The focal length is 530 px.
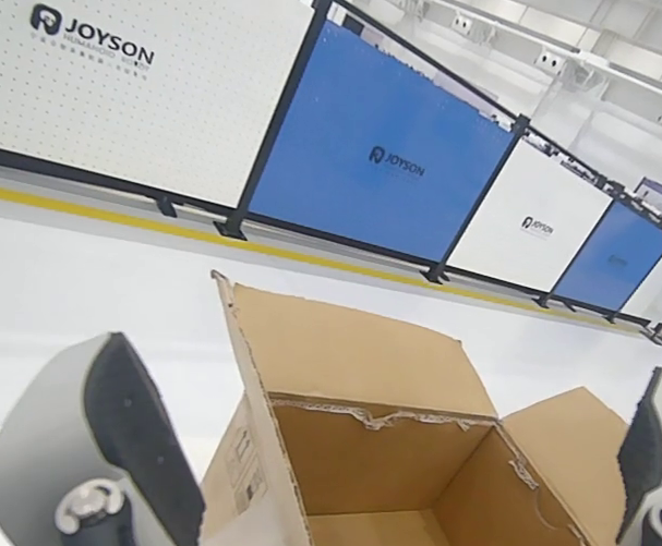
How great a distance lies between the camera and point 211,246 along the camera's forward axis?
2.45 meters

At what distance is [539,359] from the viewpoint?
3.11m

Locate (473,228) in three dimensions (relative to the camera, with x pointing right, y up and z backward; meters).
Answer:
(0.930, 0.293, -3.381)

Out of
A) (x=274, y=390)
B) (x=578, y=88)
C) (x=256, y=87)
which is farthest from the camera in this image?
(x=578, y=88)

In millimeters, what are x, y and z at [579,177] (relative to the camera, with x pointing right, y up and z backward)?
(1701, 668, -3516)

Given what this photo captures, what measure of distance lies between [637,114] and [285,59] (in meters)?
7.77

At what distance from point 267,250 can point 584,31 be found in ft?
26.83

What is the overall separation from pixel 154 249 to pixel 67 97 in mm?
614

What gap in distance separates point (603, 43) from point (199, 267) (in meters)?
8.89

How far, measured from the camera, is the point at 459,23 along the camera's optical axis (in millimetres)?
9010

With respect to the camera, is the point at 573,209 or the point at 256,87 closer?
the point at 256,87

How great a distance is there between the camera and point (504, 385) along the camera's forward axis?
2544 mm

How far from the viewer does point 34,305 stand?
1607 millimetres

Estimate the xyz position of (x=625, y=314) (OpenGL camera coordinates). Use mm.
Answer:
(2986, -396, -4990)

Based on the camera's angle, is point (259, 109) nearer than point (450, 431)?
No

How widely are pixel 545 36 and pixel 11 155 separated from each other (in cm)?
856.3

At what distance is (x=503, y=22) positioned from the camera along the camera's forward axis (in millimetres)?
8652

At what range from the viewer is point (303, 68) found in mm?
2395

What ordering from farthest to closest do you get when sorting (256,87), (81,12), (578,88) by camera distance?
1. (578,88)
2. (256,87)
3. (81,12)

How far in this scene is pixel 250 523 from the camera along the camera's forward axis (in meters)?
0.35

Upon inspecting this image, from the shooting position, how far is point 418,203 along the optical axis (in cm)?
309.1

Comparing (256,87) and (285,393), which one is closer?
(285,393)

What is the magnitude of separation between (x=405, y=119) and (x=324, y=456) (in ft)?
8.11
